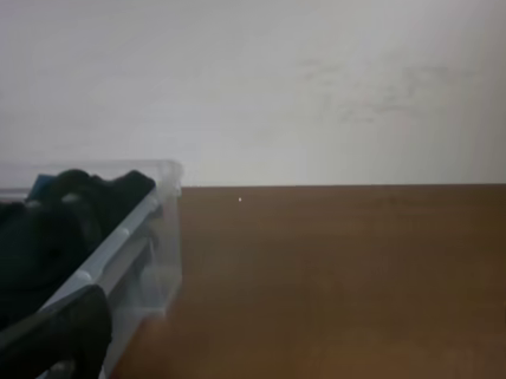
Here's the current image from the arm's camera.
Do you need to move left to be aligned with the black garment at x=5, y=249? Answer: Yes
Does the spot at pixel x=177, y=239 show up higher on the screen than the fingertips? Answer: Yes
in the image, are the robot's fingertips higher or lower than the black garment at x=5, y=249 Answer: Lower
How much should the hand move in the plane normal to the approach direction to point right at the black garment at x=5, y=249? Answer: Left 0.187 m, down 0.081 m
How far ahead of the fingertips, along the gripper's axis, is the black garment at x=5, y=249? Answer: 0.128 m
